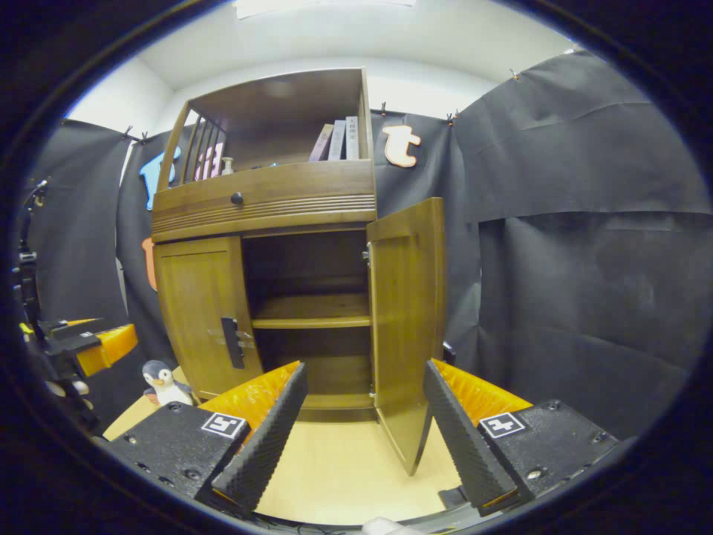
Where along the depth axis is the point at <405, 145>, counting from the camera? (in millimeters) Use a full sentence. The estimated depth of the point at <405, 145> from the camera is 986mm.
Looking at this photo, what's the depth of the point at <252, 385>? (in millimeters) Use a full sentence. The point at <252, 385> lies at roughly 107mm from the camera.
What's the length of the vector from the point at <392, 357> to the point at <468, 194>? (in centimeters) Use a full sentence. The actual distance between the point at <392, 357> and the point at <468, 194> is close to 102.2cm.
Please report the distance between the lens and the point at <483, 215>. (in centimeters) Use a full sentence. The point at <483, 215> has a depth from the camera of 93.0cm.
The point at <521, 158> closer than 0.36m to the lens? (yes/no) no
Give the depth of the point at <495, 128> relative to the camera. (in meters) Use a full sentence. The camera is separated from the point at <495, 128> by 0.709m.
